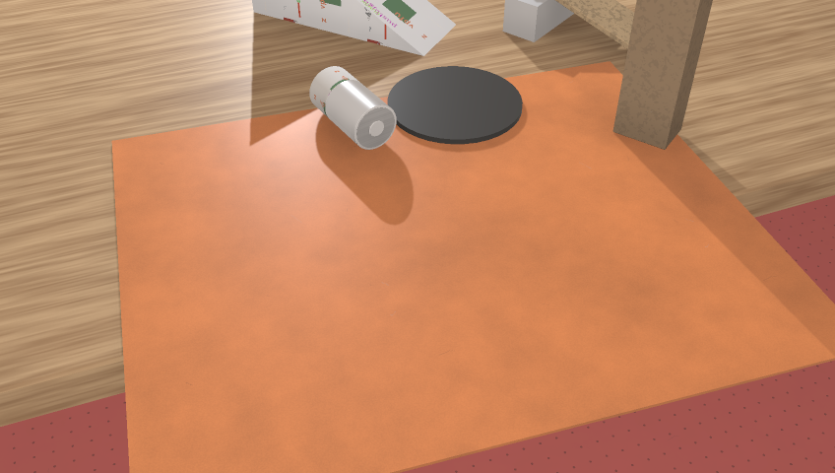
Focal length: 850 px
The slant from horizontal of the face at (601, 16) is 17 degrees.
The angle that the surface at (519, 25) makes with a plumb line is 0 degrees.
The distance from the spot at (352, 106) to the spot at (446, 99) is 0.085 meters.
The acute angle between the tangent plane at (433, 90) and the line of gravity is 90 degrees.
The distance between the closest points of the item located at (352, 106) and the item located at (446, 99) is 0.013 meters.
